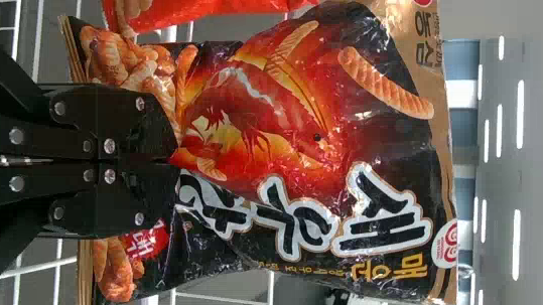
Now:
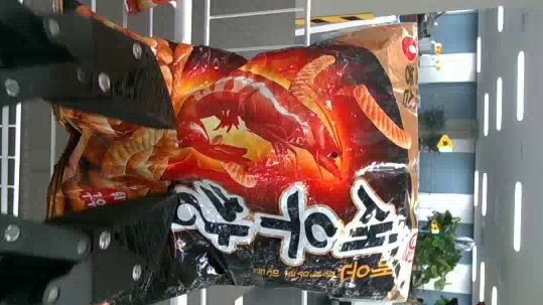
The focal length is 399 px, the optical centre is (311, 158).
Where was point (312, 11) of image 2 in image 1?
hidden
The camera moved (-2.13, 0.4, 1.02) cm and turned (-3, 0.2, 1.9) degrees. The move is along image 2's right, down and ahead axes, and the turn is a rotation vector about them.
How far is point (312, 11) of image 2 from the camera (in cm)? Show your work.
In image 1: hidden, so can't triangulate
Estimated depth ≈ 203.9 cm
